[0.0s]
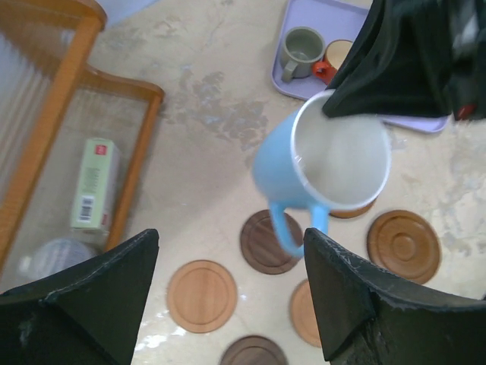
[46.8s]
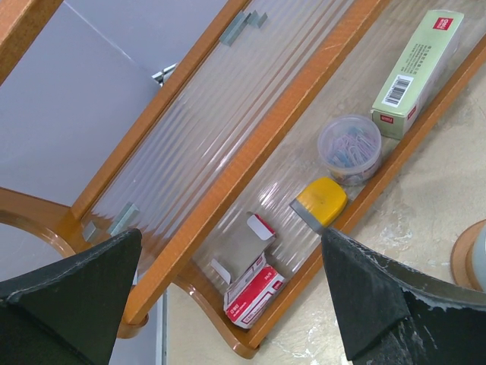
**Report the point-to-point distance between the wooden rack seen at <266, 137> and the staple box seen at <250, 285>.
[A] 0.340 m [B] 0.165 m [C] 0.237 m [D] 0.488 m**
B

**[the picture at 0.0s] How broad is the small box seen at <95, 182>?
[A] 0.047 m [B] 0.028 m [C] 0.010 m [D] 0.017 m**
A

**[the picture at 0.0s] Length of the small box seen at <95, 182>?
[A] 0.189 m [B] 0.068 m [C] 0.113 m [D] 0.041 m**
C

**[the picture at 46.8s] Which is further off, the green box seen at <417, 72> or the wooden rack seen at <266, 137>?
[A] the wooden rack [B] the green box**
B

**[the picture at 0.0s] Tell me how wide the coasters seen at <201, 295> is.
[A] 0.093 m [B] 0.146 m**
A

